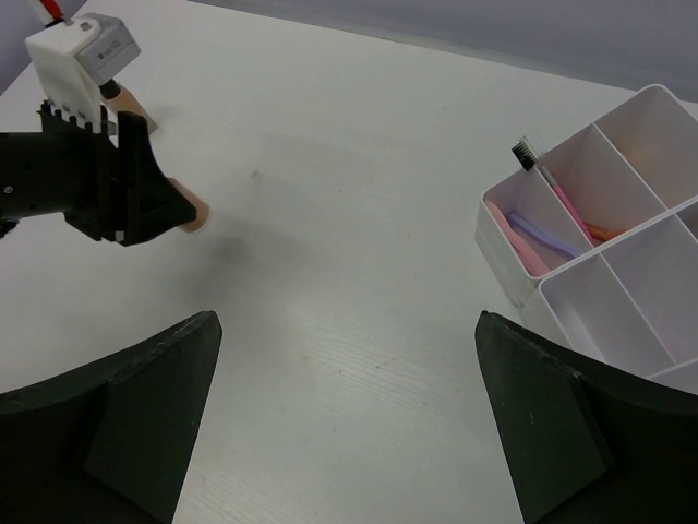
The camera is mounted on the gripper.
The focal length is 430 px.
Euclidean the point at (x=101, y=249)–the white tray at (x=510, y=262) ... 45.6 cm
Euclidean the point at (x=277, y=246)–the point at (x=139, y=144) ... 19.4 cm
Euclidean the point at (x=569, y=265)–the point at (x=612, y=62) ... 33.9 cm
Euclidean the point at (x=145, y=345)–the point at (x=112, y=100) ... 51.4 cm
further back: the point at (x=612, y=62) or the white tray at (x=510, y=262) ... the point at (x=612, y=62)
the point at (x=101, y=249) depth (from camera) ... 50.9 cm
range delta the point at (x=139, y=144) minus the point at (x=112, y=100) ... -20.6 cm
